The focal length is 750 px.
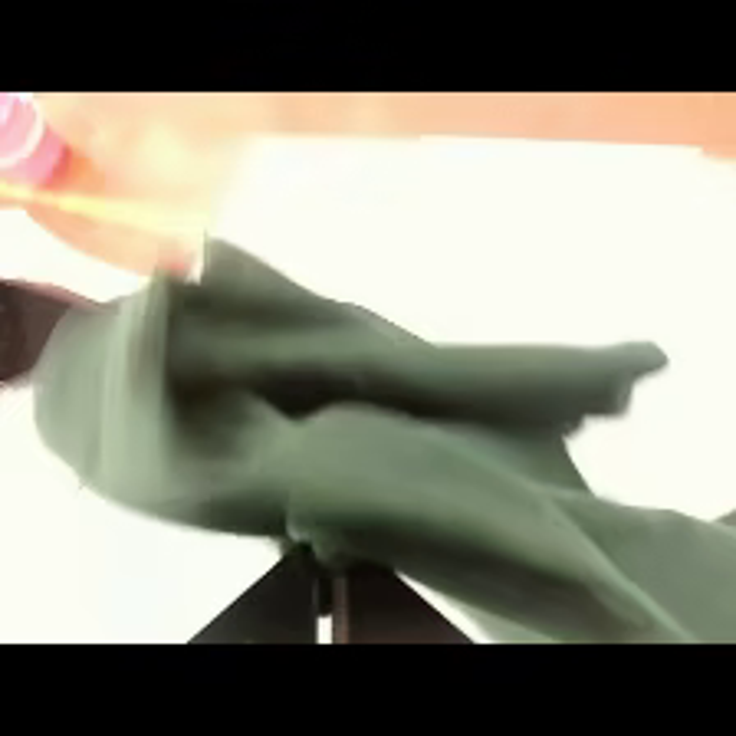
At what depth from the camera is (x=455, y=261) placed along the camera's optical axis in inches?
26.23

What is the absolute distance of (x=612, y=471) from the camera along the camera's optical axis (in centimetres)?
50.6

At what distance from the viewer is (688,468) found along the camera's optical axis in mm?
478

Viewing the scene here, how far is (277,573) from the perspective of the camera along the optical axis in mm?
165

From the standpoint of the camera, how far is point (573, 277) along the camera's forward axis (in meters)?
0.59

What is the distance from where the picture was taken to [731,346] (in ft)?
1.60

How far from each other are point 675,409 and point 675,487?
0.05 metres

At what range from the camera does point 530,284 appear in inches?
23.91

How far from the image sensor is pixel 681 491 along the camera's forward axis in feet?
1.56

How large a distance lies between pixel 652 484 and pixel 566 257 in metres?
0.20

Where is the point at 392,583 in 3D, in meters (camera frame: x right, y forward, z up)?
(0.015, 0.158, -0.037)

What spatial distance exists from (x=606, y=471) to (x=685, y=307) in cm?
12.7

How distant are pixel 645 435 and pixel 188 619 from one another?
0.42 m

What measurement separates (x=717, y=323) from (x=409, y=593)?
0.44 m

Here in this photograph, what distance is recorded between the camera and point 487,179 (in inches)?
26.66

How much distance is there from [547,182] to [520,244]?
6.0cm

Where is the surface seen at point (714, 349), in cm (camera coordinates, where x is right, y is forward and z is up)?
(26.0, 49.7, 3.9)

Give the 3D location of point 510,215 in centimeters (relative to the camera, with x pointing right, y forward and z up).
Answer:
(16.5, 64.8, 16.7)
